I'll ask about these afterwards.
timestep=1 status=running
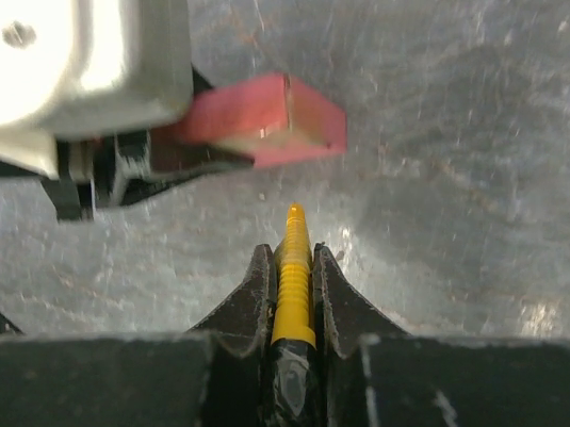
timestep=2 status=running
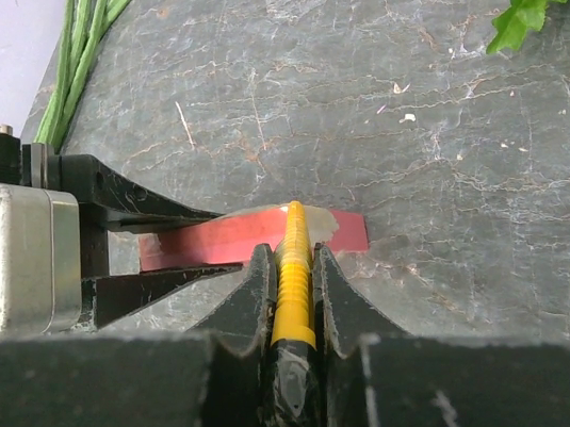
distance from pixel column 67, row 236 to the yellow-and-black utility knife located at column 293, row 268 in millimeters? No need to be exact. 68 millimeters
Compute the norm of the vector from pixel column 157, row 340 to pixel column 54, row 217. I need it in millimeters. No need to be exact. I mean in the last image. 105 millimeters
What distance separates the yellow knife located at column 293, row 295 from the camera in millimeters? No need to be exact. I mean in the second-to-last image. 104 millimeters
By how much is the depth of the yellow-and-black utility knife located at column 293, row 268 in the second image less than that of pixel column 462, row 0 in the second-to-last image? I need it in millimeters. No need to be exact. 106 millimeters
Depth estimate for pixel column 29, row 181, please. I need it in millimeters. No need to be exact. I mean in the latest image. 165 millimeters
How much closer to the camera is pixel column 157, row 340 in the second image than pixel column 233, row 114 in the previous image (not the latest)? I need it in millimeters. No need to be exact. 157 millimeters
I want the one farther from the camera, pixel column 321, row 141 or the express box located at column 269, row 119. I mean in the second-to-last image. pixel column 321, row 141
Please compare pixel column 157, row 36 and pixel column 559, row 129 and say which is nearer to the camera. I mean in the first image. pixel column 157, row 36
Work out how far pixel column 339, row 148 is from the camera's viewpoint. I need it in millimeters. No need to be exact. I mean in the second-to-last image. 247 millimeters
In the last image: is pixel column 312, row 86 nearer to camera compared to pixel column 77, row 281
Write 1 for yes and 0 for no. 0
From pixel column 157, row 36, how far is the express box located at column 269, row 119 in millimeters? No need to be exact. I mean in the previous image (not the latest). 100 millimeters
